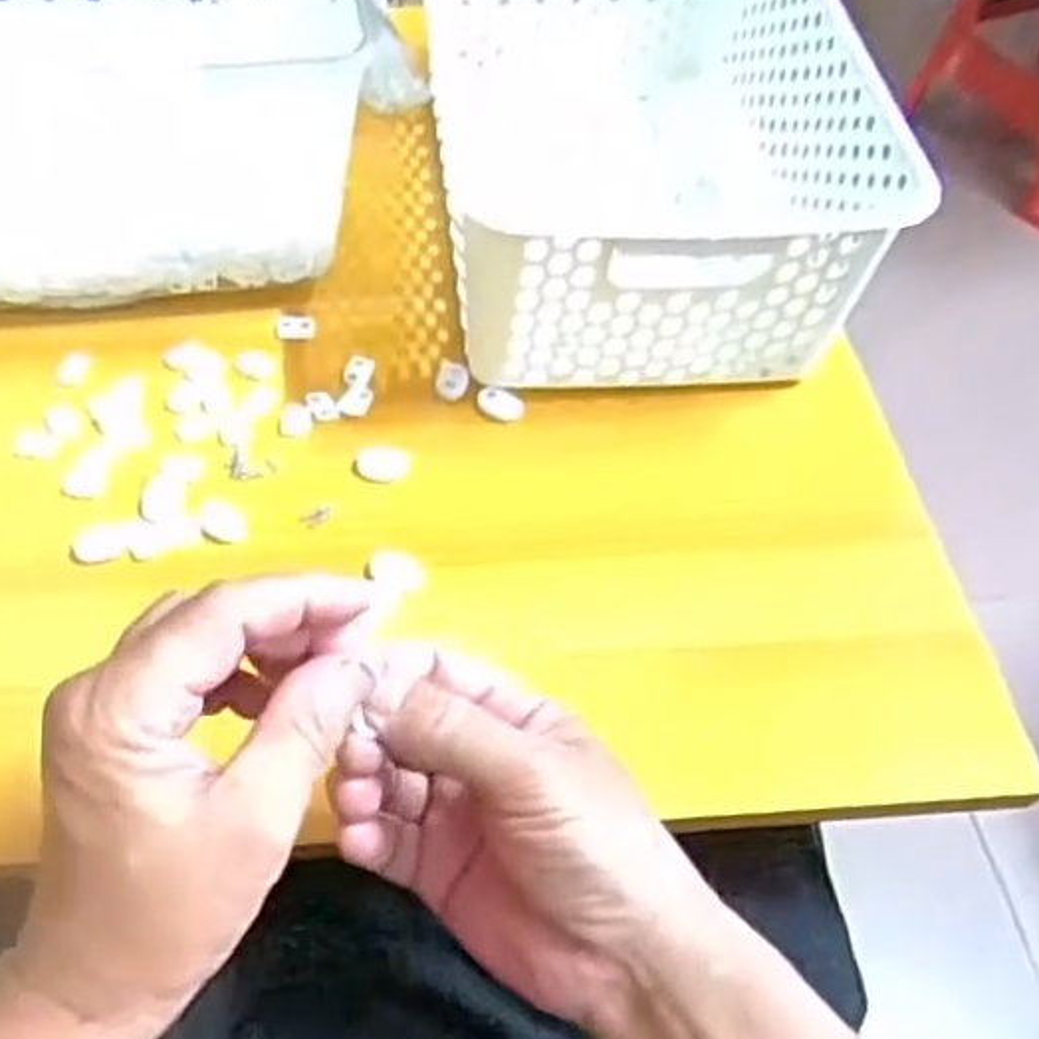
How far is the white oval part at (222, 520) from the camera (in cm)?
52.1
